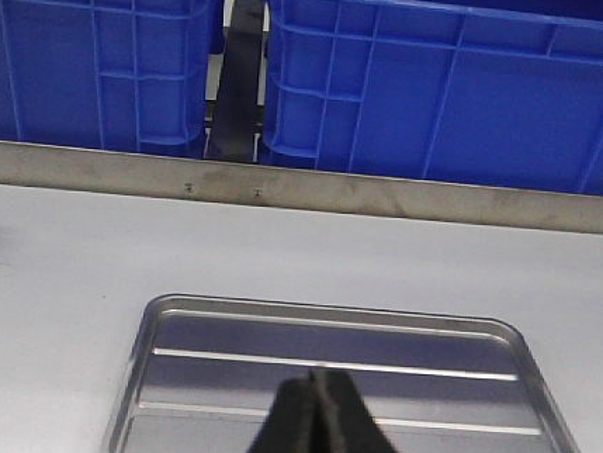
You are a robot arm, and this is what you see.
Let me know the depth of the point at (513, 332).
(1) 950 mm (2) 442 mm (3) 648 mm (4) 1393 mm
2
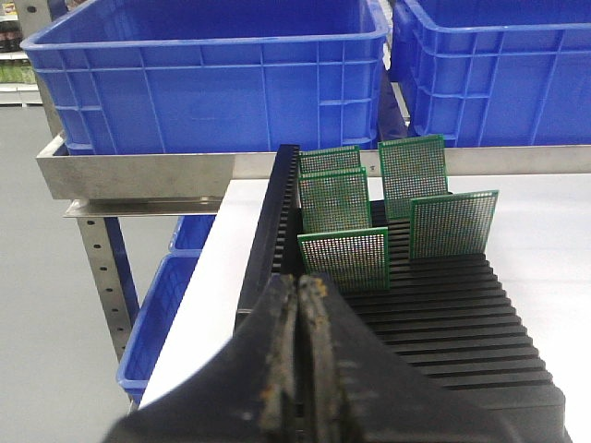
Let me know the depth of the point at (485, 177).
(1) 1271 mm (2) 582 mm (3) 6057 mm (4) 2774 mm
2
